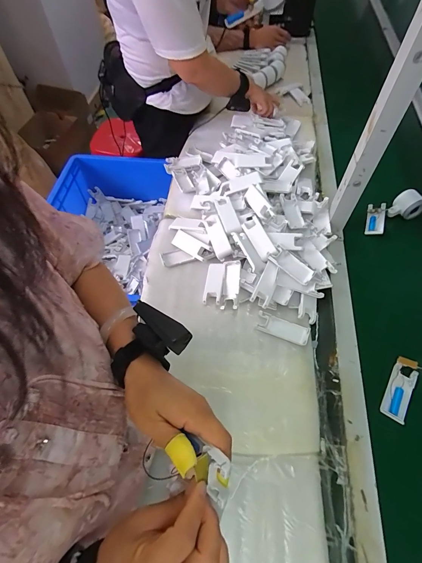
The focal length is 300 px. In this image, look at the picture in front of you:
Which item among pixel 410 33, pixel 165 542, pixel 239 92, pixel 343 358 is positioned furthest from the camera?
pixel 239 92

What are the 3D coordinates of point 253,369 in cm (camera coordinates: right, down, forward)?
(7.9, 16.4, 55.5)

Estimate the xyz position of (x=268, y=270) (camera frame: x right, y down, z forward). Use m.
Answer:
(0.121, -0.023, 0.621)

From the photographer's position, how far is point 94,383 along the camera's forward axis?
287 millimetres

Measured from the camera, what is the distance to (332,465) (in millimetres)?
483

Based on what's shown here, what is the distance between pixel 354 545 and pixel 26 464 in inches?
18.59

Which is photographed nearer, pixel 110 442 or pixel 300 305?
pixel 110 442

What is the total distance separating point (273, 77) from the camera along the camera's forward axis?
104.4 centimetres

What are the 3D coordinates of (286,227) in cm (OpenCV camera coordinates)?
(17.2, -12.2, 67.6)

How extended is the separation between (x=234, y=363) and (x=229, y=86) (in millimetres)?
745

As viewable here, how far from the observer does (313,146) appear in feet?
2.748

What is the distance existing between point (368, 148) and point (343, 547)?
0.653 metres

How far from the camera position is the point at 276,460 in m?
0.484

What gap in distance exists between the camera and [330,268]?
63.6cm

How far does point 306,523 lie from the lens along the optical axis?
17.61 inches

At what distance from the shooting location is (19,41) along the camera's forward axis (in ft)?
5.428

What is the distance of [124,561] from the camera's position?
23.4 centimetres

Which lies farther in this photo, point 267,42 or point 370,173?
point 267,42

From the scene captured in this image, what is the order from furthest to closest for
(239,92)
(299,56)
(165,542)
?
(299,56), (239,92), (165,542)

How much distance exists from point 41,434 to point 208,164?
0.758 metres

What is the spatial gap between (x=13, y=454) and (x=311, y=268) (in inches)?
22.12

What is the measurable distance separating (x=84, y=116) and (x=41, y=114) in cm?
27.2

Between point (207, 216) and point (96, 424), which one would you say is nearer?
point (96, 424)
